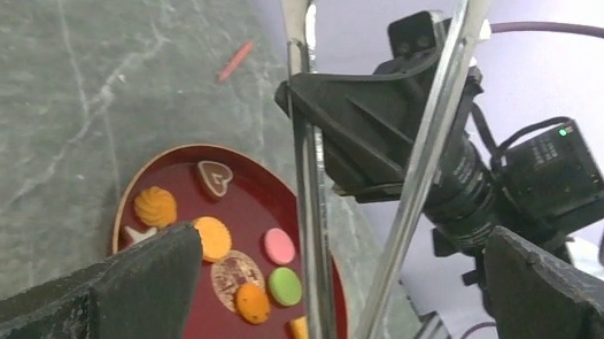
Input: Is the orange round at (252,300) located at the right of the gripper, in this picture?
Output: no
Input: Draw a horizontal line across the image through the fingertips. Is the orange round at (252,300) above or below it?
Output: below
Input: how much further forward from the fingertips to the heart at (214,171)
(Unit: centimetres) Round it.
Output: 27cm
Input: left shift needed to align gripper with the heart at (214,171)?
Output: yes
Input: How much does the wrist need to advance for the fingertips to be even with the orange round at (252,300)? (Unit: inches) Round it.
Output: 6in
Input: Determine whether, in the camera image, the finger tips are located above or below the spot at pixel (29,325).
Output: above
